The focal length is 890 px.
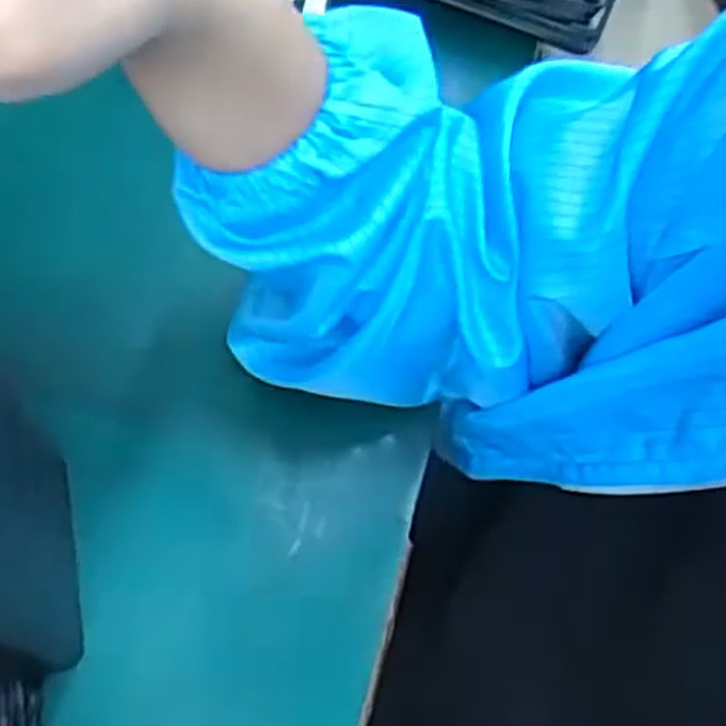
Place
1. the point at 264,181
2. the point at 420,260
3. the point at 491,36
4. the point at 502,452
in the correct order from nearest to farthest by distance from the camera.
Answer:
1. the point at 264,181
2. the point at 420,260
3. the point at 502,452
4. the point at 491,36

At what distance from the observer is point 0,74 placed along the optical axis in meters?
0.183

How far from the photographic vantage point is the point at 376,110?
0.299 meters

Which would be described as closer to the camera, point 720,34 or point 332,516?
point 720,34

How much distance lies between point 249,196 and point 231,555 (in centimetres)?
19.1

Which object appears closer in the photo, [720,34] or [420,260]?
[720,34]

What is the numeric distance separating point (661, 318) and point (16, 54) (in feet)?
0.761

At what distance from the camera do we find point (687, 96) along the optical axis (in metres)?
0.322

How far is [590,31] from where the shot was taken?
1.782ft

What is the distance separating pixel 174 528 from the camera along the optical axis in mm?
423

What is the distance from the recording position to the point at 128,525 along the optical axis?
0.417 m

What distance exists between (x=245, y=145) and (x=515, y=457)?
0.185 m

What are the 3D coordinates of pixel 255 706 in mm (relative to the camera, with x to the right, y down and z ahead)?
(-49, 151, 410)

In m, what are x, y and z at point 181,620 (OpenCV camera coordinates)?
(-0.084, 0.117, 0.414)

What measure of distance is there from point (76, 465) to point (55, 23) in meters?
0.269

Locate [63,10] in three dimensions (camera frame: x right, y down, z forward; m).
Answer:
(-0.067, -0.078, 0.185)

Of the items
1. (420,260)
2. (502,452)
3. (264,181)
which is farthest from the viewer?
(502,452)

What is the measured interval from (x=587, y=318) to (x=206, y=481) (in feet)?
0.645

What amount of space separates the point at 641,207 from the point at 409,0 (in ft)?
0.968

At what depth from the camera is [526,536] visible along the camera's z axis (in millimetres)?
454

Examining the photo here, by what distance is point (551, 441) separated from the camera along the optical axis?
36.8 centimetres

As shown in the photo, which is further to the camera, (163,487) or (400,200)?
(163,487)

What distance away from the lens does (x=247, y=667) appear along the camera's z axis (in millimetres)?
415
